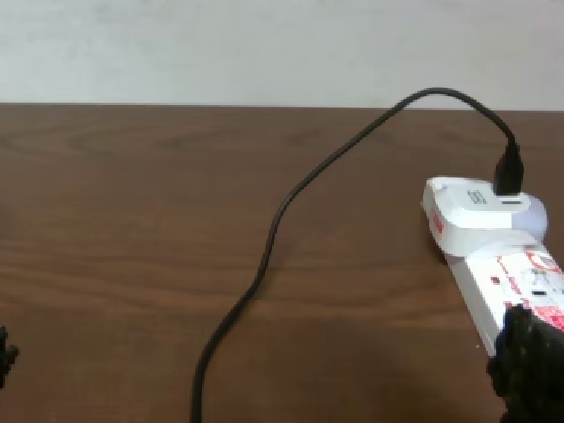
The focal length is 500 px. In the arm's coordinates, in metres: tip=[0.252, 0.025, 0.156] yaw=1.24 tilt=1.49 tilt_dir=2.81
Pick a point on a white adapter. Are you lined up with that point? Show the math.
White adapter: pixel (488, 228)
Going straight down, the gripper lands: below the image
Error right in the image ≈ 0.157 m
Error up in the image ≈ 0.200 m
Image right, in the arm's axes = (cos(yaw), sin(yaw)) = (cos(1.24), sin(1.24)) = (0.325, 0.946)
Image up, in the arm's axes = (-sin(yaw), cos(yaw)) = (-0.946, 0.325)
Move = error right × image right + error up × image up = 0.157 × (0.325, 0.946) + 0.200 × (-0.946, 0.325) = (-0.138, 0.214) m
Target = tip + move = (0.252, 0.025) + (-0.138, 0.214) = (0.114, 0.239) m
Distance to move = √((-0.138)² + 0.214²) = 0.255 m
Lined up (within 0.02 m)? 0.255 ≥ 0.02, so no
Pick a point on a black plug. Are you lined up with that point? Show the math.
Black plug: pixel (508, 175)
Going straight down, the gripper lands: below the image
Error right in the image ≈ 0.174 m
Error up in the image ≈ 0.222 m
Image right, in the arm's axes = (cos(yaw), sin(yaw)) = (cos(1.24), sin(1.24)) = (0.325, 0.946)
Image up, in the arm's axes = (-sin(yaw), cos(yaw)) = (-0.946, 0.325)
Move = error right × image right + error up × image up = 0.174 × (0.325, 0.946) + 0.222 × (-0.946, 0.325) = (-0.153, 0.237) m
Target = tip + move = (0.252, 0.025) + (-0.153, 0.237) = (0.099, 0.262) m
Distance to move = √((-0.153)² + 0.237²) = 0.282 m
Lined up (within 0.02 m)? 0.282 ≥ 0.02, so no
